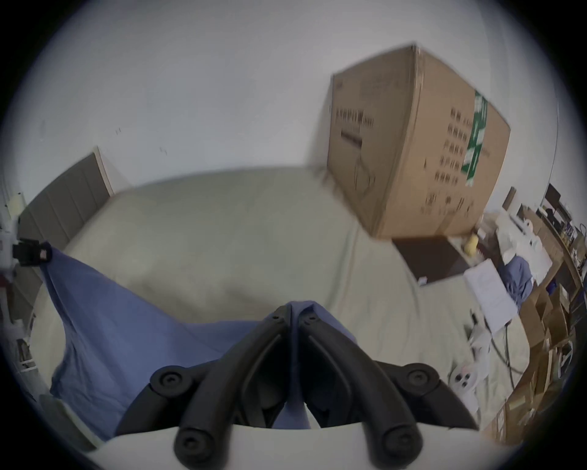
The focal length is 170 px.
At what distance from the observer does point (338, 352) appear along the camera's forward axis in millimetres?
60

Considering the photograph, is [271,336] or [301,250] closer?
[271,336]

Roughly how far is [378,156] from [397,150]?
91mm

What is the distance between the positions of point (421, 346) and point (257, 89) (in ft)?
3.491

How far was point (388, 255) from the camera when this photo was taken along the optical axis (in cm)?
39.0

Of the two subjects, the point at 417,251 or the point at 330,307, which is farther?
the point at 417,251

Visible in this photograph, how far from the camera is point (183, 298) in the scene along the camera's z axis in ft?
0.938

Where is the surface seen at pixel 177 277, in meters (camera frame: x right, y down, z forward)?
(-0.255, 0.092, 0.322)

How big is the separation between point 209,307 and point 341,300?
0.244 meters

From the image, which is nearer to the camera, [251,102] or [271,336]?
[271,336]

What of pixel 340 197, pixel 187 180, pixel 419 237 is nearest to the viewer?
pixel 419 237

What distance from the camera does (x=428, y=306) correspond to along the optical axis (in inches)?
10.74

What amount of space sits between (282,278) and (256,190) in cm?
41.6

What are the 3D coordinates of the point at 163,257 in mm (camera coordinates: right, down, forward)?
(-332, 56, 364)

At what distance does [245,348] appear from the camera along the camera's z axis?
6.3 cm

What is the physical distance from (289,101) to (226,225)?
2.235 feet

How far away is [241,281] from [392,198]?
15.31 inches

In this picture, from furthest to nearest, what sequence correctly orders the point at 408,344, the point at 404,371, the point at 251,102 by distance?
the point at 251,102 → the point at 408,344 → the point at 404,371

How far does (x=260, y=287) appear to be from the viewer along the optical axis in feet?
1.051

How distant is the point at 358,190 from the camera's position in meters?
0.549

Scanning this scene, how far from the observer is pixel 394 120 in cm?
30.1

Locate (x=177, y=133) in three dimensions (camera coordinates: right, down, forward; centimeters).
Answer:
(-61.9, -54.6, 69.5)

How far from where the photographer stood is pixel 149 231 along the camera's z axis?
1.456ft
